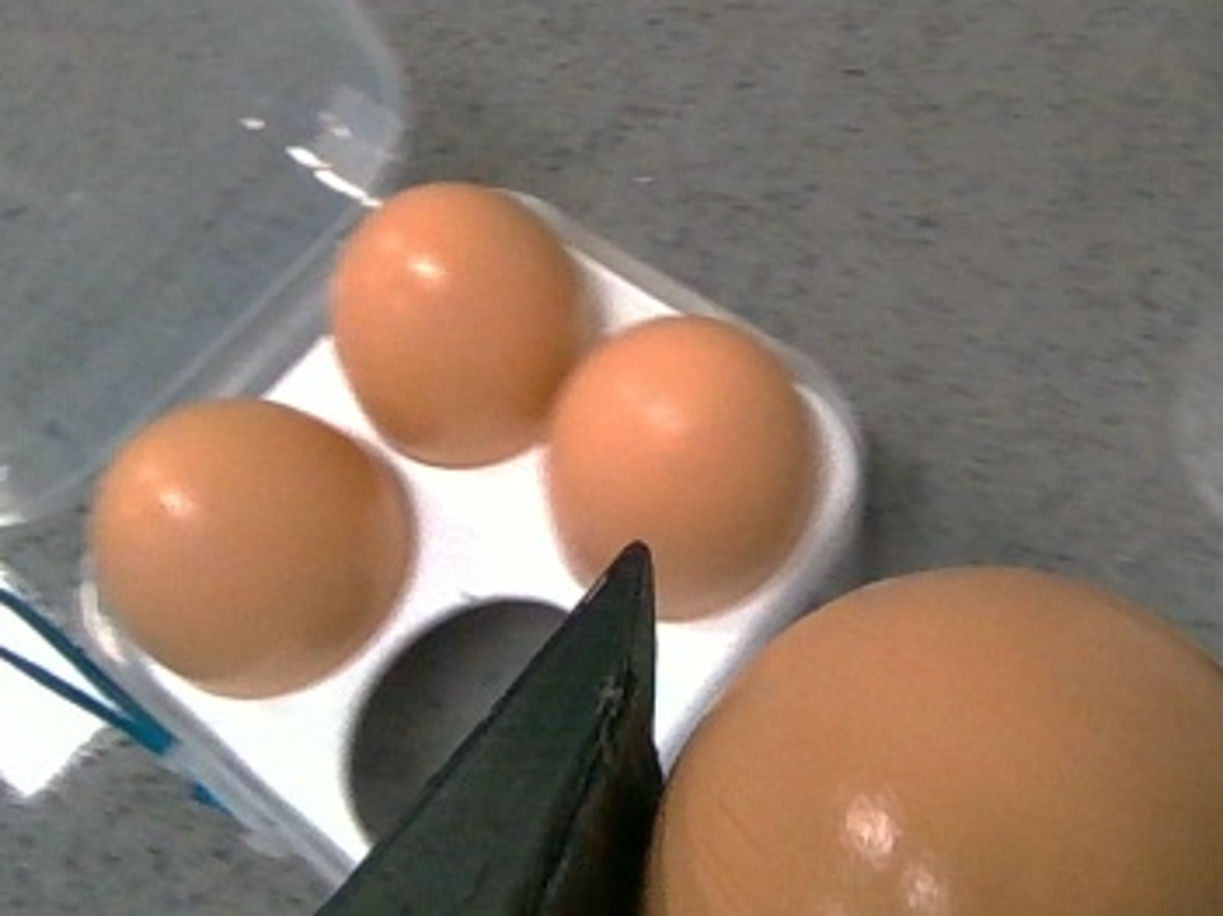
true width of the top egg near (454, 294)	4.0 cm
